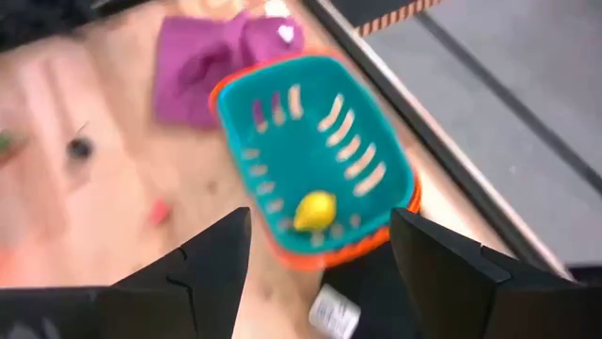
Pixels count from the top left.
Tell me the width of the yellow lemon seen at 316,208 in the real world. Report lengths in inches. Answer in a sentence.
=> To grasp the yellow lemon seen at 316,208, the gripper must open about 2 in.
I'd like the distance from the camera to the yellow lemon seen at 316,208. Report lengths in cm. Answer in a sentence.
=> The estimated depth of the yellow lemon seen at 316,208 from the camera is 37 cm.
